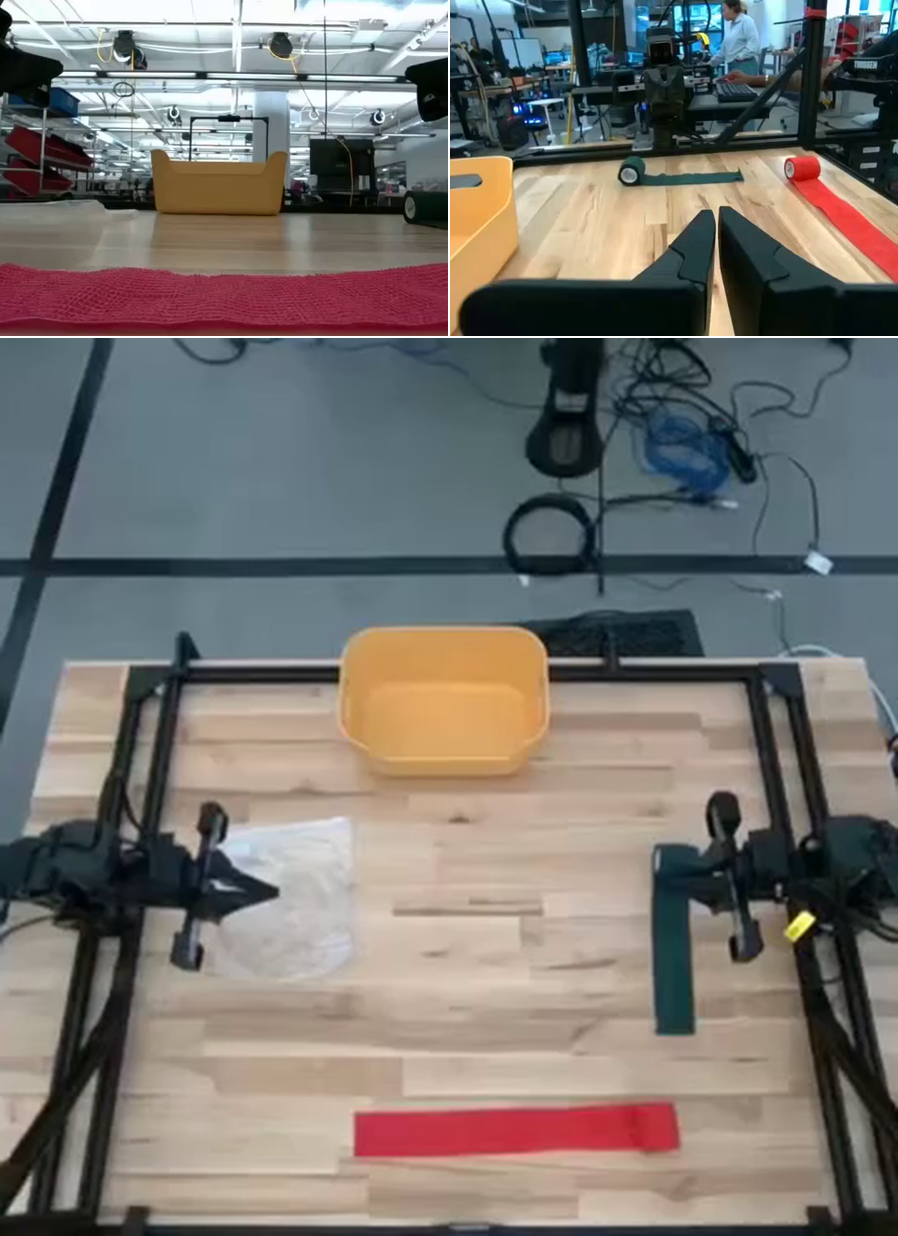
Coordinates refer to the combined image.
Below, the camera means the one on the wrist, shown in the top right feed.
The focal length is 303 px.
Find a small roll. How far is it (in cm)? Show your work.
Pixel: (801, 168)
Edges: (784, 169), (819, 167)
Size in pixels = sqrt((819 - 784)**2 + (169 - 167)**2) = 35 px
True size ~ 6.5 cm
Distance = focal length * true size / size in pixels = 303 * 6.5 / 35 = 56.3 cm
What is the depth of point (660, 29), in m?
0.624
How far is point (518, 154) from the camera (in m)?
0.796
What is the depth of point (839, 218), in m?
0.459
